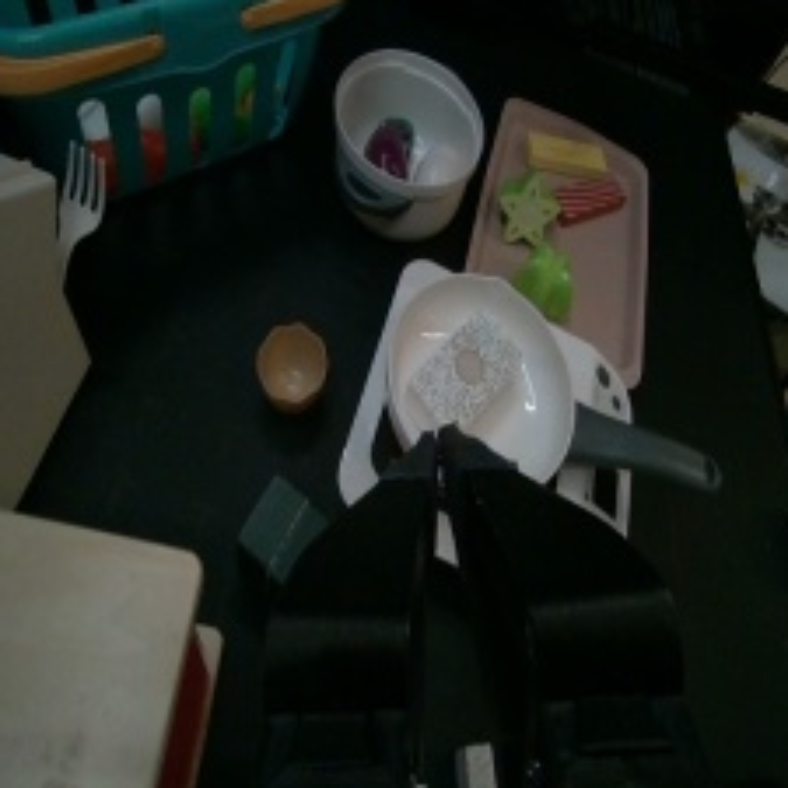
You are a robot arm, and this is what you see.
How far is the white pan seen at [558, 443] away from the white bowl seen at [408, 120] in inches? 10 in
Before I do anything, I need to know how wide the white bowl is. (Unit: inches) 5 in
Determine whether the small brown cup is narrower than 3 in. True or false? true
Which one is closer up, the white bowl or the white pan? the white pan
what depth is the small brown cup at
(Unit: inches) 14 in
